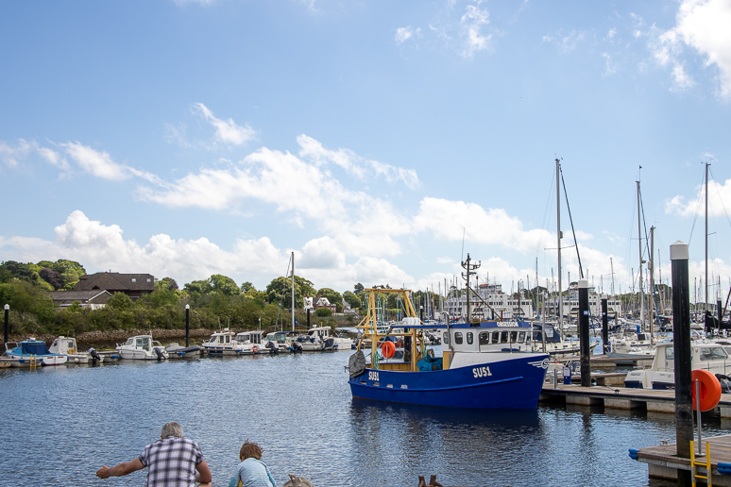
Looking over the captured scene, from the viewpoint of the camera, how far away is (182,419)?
79.9ft

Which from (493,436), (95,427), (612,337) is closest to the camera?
(493,436)

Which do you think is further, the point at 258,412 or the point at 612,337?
the point at 612,337

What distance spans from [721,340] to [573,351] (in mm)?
10286

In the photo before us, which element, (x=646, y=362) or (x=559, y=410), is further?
(x=646, y=362)

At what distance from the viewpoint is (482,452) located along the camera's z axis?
653 inches

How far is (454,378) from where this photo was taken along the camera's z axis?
76.2ft

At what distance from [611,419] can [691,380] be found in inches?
392

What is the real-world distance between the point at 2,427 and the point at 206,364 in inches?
1227

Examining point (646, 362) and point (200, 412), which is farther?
point (646, 362)

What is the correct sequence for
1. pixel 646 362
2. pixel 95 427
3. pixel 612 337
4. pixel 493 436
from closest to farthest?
pixel 493 436 < pixel 95 427 < pixel 646 362 < pixel 612 337

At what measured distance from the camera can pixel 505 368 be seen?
22.1m

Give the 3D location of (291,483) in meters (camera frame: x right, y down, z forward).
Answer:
(-0.85, 2.76, 7.32)

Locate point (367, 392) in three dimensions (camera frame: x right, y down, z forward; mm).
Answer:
(116, 6351, 27082)

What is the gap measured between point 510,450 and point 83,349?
60.8 meters

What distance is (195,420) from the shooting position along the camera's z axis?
23.9 metres

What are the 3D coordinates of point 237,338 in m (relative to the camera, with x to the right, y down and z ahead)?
(-13.94, 10.43, 70.20)

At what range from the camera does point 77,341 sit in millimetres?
74057

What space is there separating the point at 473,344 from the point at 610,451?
849 centimetres

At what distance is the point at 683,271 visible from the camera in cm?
1166

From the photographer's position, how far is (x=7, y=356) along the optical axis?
172 ft

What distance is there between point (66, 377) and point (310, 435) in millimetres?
29114

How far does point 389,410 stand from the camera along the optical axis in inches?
977
